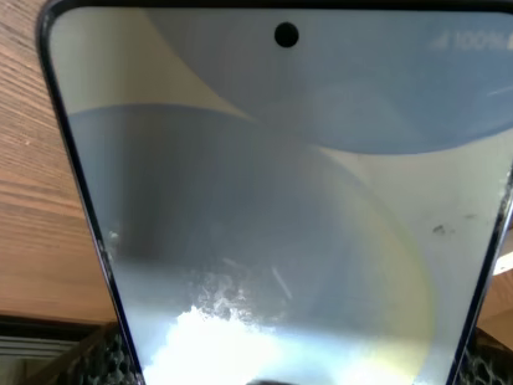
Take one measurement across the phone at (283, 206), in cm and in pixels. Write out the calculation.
Actual size ~ 7.5 cm
Endpoints: (84, 205), (512, 208)
Size in the image = sqrt((512 - 84)**2 + (208 - 205)**2) = 428 px
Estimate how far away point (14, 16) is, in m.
0.155
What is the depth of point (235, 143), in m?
0.065
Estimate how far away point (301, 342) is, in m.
0.088
